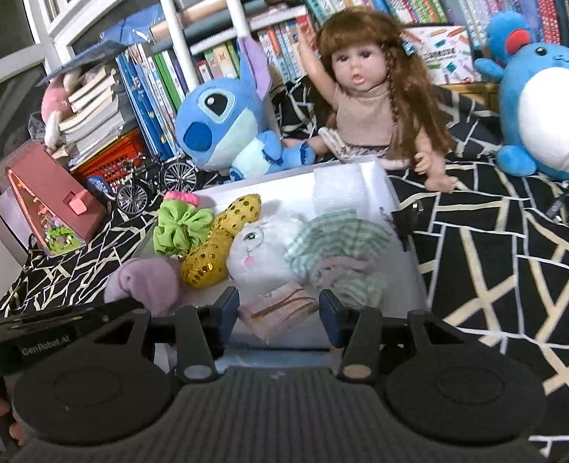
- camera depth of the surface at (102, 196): 0.511 meters
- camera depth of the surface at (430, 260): 0.218 meters
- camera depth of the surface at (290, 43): 0.358 meters
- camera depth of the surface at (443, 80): 0.325 meters
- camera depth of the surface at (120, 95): 0.380 meters
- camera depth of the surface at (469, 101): 0.302 meters
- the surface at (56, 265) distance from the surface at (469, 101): 0.817 meters
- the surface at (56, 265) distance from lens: 0.429 meters
